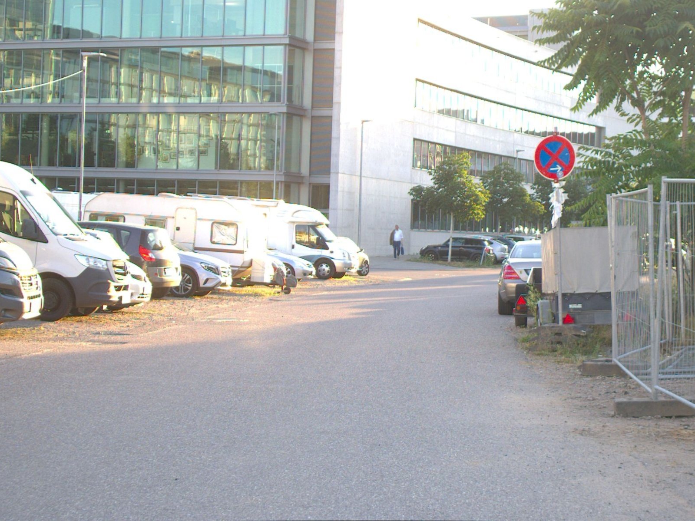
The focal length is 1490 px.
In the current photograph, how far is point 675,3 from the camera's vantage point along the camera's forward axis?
2027 cm

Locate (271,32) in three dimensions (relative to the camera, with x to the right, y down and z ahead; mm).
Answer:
(-3913, -11630, 76260)

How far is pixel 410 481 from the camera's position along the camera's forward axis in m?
9.25

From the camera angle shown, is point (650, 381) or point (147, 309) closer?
point (650, 381)

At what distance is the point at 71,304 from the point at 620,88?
31.2 feet

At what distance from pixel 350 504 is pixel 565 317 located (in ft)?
41.4

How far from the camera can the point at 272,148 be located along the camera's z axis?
250 ft

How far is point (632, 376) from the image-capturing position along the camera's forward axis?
16.1 meters

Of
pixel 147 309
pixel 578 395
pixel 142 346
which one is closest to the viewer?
pixel 578 395

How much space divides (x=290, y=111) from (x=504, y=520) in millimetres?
67809

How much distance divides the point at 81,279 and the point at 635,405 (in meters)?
13.3

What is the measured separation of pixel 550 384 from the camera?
1541cm

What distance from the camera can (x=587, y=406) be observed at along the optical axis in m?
13.6

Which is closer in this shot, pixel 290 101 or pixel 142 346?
pixel 142 346

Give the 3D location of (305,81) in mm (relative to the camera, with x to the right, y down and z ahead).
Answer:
(-2192, -9318, 78026)

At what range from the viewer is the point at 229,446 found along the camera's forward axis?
34.7ft

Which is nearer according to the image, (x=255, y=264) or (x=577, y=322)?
(x=577, y=322)

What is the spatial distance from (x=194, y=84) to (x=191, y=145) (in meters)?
3.19

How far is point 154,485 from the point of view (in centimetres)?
897

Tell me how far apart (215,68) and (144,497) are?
7035 cm

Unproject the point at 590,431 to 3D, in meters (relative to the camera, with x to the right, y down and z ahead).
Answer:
(1.93, 1.35, 11.77)

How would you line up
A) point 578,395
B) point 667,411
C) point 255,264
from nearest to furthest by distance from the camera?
point 667,411, point 578,395, point 255,264

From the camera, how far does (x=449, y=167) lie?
7515 centimetres
